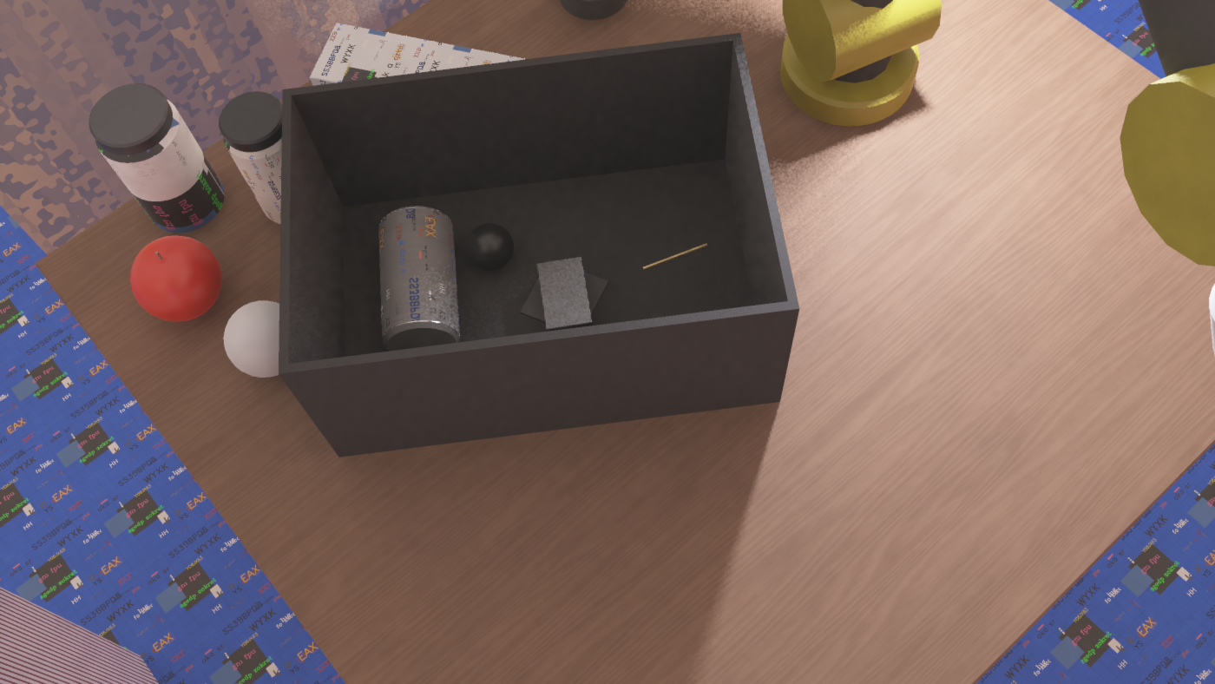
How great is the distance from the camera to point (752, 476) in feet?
3.165

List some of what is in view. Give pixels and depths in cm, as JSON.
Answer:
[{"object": "ball", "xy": [254, 338], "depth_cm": 97.4}, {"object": "jar", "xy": [156, 157], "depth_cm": 99.7}]

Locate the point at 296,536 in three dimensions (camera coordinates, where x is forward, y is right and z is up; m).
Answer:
(0.961, -0.258, -0.161)

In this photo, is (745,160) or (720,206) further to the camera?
(720,206)

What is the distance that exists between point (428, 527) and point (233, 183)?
1.339 feet

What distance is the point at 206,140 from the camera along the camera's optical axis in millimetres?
1526

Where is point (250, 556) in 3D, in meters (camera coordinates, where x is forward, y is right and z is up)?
(1.874, -0.577, -0.347)

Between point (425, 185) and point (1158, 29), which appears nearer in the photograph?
point (1158, 29)

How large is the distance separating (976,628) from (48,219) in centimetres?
117.6

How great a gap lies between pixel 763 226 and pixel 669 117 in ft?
0.573

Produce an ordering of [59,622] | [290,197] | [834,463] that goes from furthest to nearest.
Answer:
[59,622] > [834,463] > [290,197]

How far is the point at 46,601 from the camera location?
185.8cm

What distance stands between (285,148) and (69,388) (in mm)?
1313

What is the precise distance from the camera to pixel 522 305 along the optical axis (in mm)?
1044

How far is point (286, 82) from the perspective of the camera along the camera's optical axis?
1.551 m

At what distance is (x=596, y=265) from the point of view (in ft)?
3.473

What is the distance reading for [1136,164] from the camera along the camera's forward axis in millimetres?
609

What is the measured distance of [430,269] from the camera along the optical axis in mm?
994
